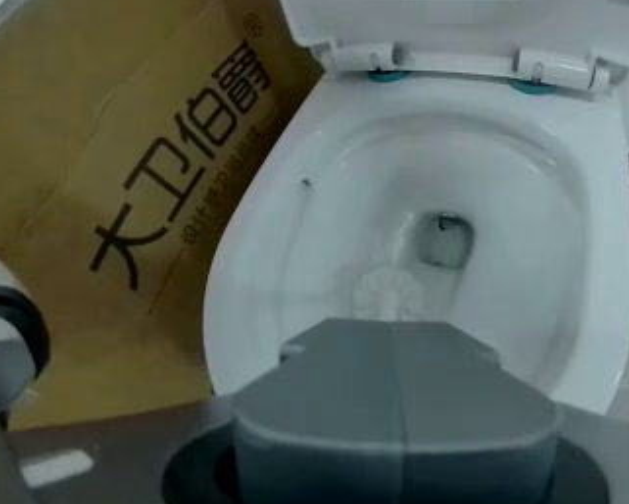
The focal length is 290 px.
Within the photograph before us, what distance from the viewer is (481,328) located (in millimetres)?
312

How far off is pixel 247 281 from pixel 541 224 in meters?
0.32

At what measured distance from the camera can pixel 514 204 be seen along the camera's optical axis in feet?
0.98

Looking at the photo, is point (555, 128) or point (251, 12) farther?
point (251, 12)

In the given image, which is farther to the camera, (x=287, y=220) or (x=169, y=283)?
(x=169, y=283)

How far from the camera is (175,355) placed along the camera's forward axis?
0.40 metres

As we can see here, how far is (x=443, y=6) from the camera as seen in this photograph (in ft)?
0.66

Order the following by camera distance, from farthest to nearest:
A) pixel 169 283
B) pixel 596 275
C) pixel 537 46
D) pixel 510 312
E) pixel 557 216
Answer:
pixel 169 283 → pixel 510 312 → pixel 557 216 → pixel 537 46 → pixel 596 275

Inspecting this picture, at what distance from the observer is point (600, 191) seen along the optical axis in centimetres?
16.4

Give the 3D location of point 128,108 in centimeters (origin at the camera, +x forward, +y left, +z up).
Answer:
(28.2, 20.2, 14.4)

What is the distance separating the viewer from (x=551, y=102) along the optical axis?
8.25 inches

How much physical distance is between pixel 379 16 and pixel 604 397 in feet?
1.24

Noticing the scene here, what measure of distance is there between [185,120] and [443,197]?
35.2cm

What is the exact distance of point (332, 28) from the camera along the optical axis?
0.28 meters

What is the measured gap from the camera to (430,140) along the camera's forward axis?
0.34 metres

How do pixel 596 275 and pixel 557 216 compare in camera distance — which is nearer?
pixel 596 275

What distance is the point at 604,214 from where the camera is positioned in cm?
15.7

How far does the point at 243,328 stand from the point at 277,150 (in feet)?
0.63

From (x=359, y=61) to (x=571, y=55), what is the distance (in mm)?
221

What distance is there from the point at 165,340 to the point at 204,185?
0.21 meters

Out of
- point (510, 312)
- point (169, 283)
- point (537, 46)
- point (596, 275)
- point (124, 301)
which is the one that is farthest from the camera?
point (169, 283)

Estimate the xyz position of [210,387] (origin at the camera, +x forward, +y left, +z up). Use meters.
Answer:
(0.469, 0.175, -0.217)

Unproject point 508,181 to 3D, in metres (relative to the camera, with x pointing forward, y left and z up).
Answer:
(0.295, -0.227, 0.085)
